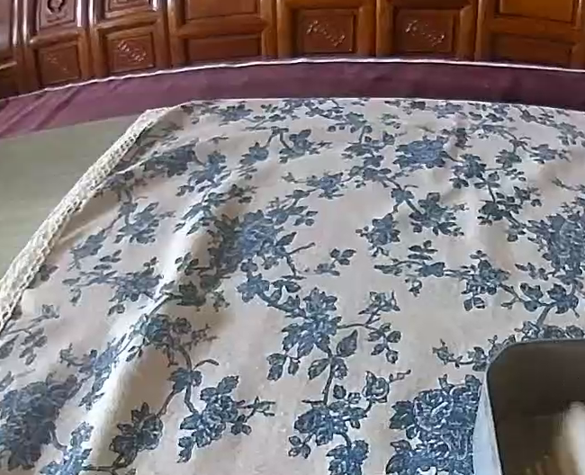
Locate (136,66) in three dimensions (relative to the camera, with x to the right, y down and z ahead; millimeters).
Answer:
(-404, -440, 1321)

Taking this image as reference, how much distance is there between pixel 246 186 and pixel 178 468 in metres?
0.269

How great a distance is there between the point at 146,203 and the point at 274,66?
2.578 feet

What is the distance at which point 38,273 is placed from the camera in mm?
405

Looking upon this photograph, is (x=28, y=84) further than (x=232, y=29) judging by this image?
Yes

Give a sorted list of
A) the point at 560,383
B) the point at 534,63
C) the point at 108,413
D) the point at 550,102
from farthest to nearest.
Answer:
the point at 534,63, the point at 550,102, the point at 108,413, the point at 560,383

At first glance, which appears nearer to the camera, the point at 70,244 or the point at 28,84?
the point at 70,244

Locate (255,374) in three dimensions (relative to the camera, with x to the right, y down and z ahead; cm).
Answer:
(-2.1, 7.3, 29.3)

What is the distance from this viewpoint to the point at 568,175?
453 mm

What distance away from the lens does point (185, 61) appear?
4.254 feet

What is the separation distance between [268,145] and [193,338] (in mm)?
259

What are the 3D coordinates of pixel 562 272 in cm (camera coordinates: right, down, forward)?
(17.8, 1.9, 33.8)

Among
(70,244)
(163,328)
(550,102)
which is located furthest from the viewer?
(550,102)

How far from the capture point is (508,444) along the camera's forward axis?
0.755 feet

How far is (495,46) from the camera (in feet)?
3.747

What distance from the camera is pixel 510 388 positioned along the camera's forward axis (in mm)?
223

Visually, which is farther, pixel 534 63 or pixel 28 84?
pixel 28 84

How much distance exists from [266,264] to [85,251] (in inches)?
6.12

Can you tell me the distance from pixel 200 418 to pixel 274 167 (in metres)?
0.277

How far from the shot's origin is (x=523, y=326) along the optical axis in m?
0.300

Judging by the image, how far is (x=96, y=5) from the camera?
50.61 inches

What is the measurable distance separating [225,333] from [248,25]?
107.3 centimetres

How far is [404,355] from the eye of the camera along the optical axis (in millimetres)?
291
